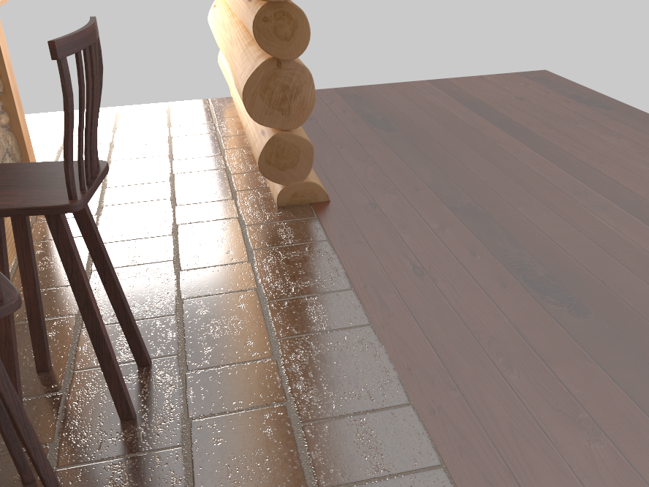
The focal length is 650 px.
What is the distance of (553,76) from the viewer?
651 centimetres

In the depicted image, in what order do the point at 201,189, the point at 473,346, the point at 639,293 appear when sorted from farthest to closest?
the point at 201,189 > the point at 639,293 > the point at 473,346

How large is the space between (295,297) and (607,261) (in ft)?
5.13

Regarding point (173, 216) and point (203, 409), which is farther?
point (173, 216)

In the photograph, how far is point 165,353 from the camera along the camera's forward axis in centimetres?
266

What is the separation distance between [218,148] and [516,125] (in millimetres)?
2354

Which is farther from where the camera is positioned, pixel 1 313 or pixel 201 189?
pixel 201 189

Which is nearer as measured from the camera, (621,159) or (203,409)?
(203,409)

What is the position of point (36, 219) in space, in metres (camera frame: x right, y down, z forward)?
(-1.70, -0.14, 3.84)

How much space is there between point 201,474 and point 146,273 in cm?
139

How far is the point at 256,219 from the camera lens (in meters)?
3.77

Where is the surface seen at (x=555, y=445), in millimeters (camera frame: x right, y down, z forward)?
(768, 673, 2151)

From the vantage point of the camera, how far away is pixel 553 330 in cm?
272

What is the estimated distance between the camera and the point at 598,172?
4.25 m

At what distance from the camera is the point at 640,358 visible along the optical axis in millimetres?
2540

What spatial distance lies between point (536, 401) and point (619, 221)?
5.51 feet

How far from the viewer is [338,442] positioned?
7.18ft

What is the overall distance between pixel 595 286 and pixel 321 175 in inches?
76.9

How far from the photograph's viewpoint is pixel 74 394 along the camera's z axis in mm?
2446

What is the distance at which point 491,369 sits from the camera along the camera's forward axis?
2507 millimetres

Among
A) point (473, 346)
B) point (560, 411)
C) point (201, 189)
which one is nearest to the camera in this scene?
point (560, 411)

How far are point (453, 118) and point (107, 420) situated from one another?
393 cm

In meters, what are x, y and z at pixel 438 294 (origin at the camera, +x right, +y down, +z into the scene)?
(0.53, 0.23, 2.99)
